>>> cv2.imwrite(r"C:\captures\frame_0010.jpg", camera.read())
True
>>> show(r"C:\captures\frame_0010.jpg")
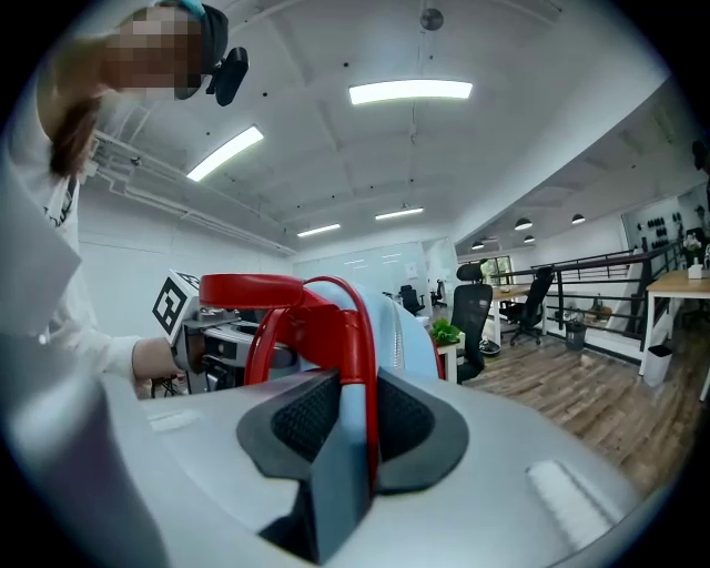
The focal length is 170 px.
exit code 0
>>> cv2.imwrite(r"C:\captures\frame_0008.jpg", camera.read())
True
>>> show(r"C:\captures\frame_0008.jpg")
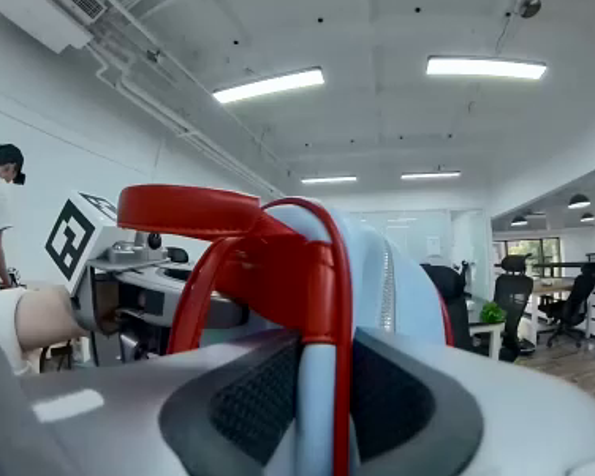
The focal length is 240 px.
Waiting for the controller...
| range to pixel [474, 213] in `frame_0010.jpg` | 11 feet. |
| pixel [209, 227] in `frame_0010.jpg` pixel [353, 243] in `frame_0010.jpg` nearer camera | Pixel [209, 227] in `frame_0010.jpg`. |
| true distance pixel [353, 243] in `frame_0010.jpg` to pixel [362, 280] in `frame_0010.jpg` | 4 feet. |
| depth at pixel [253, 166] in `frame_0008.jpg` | 16 feet. |
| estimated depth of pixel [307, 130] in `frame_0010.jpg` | 7 feet. |
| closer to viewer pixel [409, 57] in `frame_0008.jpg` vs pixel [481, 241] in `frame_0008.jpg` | Pixel [409, 57] in `frame_0008.jpg`. |
